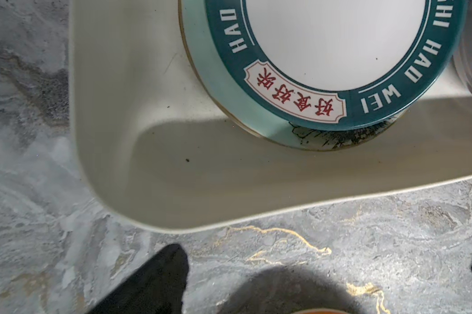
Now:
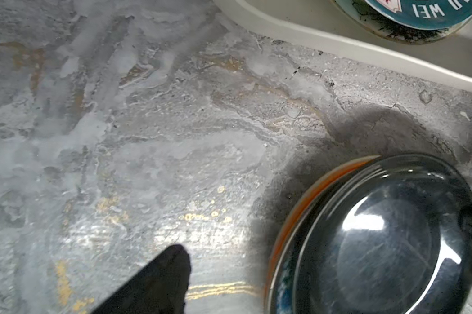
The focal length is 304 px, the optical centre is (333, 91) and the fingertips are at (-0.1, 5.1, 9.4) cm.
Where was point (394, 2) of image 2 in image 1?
[338, 109]
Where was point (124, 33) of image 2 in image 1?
[104, 231]
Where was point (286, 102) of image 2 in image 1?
[260, 233]
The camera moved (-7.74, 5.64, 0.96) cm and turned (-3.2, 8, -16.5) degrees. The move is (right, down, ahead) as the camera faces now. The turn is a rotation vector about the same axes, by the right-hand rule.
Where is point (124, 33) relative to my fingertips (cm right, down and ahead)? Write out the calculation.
Same point in image 1: (104, 231)
Lens distortion: small
With the camera's turn undone = (104, 231) rotated by (3.2, -8, 16.5) degrees = (2, 144)
Shift in x = 2 - 124 = -122 px
Pixels from centre = 2 - 333 = -331 px
Depth = (focal length × move right - pixels from centre × move ahead) / shift = (304 × (-7.74) - (-331) × 0.96) / (-122) = (-2352.96 - (-317.76)) / (-122) = -2035.2 / (-122) = 16.7 cm
Right of the camera ≈ -11.6 cm
Down from the camera ≈ -3.0 cm
Offset = (right, down, depth) - fingertips = (-11.6, -3.0, 16.7) - (-0.1, 5.1, 9.4) = (-11.5, -8.1, 7.3) cm
If I closed now, would that point be between the fingertips? no
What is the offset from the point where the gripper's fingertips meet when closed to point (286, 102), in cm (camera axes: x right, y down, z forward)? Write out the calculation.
Same point in image 1: (260, 233)
Lens distortion: small
With the camera's turn undone = (260, 233) rotated by (3.2, -8, 16.5) degrees = (179, 187)
Shift in x = 179 - 286 = -107 px
Pixels from centre = 179 - 333 = -154 px
Depth = (focal length × move right - pixels from centre × move ahead) / shift = (304 × (-7.74) - (-154) × 0.96) / (-107) = (-2352.96 - (-147.84)) / (-107) = -2205.12 / (-107) = 20.6 cm
Right of the camera = (x - centre x) × depth / focal length = (286 - 333) × 20.6 / 304 = -3.2 cm
Down from the camera = (y - centre y) × depth / focal length = (102 - 91) × 20.6 / 304 = 0.7 cm
Offset = (right, down, depth) - fingertips = (-3.2, 0.7, 20.6) - (-0.1, 5.1, 9.4) = (-3.1, -4.4, 11.2) cm
If I closed now, would that point be between the fingertips? no
